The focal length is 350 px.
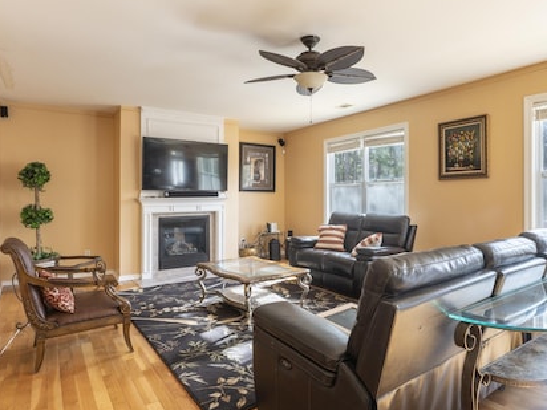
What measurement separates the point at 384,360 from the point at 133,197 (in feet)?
16.3

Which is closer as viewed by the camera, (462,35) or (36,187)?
(462,35)

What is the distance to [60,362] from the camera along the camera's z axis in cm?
276

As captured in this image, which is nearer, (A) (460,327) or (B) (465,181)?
(A) (460,327)

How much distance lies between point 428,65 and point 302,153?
3.56m

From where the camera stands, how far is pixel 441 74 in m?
3.98

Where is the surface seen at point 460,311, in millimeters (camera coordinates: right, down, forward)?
(811, 460, 1466)

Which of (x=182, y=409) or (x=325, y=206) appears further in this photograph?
(x=325, y=206)

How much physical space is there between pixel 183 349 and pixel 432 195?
3686 millimetres

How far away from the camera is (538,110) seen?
12.0 feet

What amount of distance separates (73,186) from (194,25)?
385 cm

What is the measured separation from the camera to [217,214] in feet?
20.1

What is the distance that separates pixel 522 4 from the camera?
2505mm

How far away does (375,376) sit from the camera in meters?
1.35

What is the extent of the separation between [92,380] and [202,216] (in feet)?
12.3

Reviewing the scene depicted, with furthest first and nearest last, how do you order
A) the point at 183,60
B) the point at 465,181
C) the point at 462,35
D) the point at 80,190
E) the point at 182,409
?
1. the point at 80,190
2. the point at 465,181
3. the point at 183,60
4. the point at 462,35
5. the point at 182,409

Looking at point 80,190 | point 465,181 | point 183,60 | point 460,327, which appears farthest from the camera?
point 80,190

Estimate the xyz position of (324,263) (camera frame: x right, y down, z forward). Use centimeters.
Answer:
(69, 77, 456)

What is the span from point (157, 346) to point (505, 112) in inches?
173

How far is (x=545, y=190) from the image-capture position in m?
3.68

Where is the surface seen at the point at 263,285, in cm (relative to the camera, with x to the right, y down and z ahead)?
(-12, 108, 464)

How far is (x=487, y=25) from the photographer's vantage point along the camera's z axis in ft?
9.28

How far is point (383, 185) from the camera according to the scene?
552 cm
